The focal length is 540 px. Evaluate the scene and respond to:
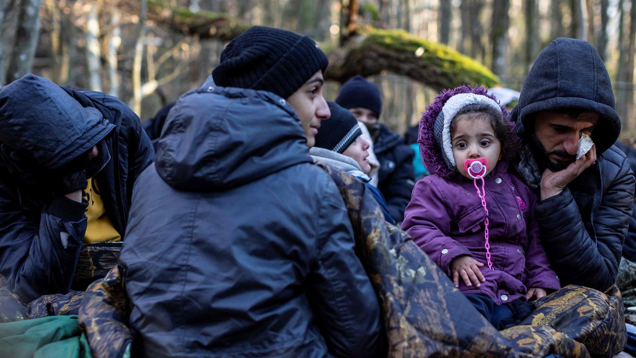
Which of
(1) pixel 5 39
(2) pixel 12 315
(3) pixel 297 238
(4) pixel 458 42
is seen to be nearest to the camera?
(3) pixel 297 238

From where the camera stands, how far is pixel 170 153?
1.91 metres

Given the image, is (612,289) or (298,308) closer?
(298,308)

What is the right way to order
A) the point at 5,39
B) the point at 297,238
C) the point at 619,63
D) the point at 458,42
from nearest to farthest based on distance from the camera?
the point at 297,238 → the point at 5,39 → the point at 619,63 → the point at 458,42

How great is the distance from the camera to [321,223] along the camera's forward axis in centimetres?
187

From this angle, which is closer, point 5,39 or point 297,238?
point 297,238

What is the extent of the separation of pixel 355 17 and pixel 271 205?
8065 millimetres

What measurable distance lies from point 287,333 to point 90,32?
11.0 m

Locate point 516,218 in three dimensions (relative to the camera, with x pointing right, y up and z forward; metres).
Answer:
(0.99, -0.20, 2.70)

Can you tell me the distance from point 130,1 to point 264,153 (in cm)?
1128

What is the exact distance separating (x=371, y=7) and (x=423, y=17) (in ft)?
70.0

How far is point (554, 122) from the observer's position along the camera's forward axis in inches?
111

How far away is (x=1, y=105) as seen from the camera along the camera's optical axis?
104 inches

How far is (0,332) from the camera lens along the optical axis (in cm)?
210

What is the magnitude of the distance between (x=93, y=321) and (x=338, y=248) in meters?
0.94

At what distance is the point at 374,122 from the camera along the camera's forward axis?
217 inches

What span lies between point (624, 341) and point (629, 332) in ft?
1.43

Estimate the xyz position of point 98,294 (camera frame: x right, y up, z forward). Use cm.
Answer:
(-85, -45, 209)

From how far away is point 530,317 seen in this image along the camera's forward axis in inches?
95.3

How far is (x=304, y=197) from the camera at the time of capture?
1.87 m

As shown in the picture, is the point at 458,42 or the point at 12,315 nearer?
the point at 12,315

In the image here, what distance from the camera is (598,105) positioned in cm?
271

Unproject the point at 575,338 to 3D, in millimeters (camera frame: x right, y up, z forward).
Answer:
(1114, -688, 2338)
